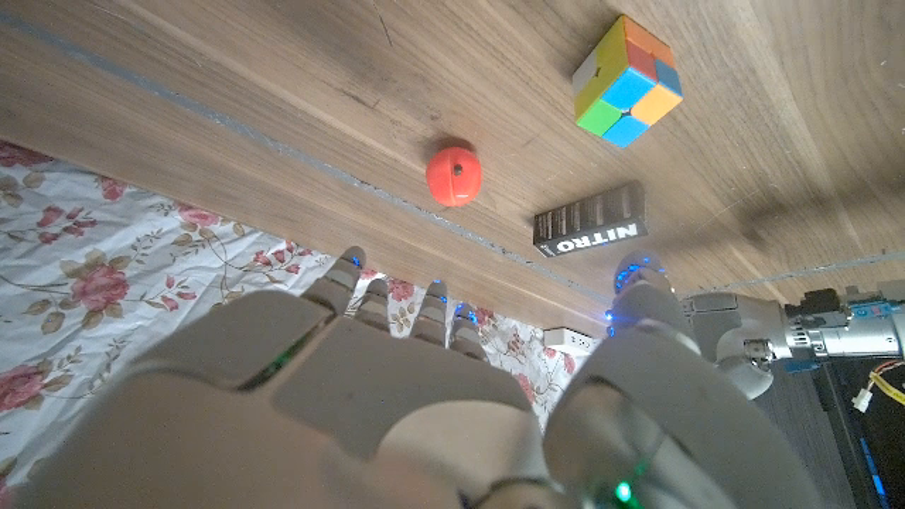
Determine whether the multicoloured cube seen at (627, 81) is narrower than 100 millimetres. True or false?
True

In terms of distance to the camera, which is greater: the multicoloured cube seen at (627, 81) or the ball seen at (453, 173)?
ball

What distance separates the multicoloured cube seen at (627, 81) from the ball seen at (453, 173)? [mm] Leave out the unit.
160

